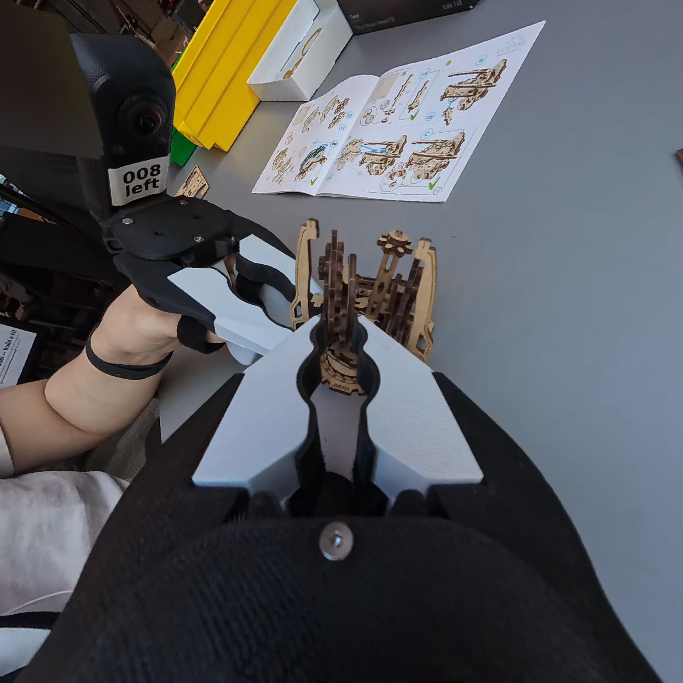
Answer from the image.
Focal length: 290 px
[request] Quick one: how much further out is the spot at pixel [36, 304] than the spot at pixel [622, 527]?
[reply] 196.6 cm
[request] Check which of the spot at pixel [659, 582] and the spot at pixel [69, 267] is farther from the camera.
[reply] the spot at pixel [69, 267]
[request] Between the spot at pixel [481, 175] and the spot at pixel [645, 524], which is at greater depth?
[reply] the spot at pixel [481, 175]
[request] Camera distance of the spot at pixel [327, 166]?
[reply] 30.0 cm
[request] For the log: distance between the spot at pixel [36, 304] and the spot at pixel [327, 166]?
[reply] 281.3 cm
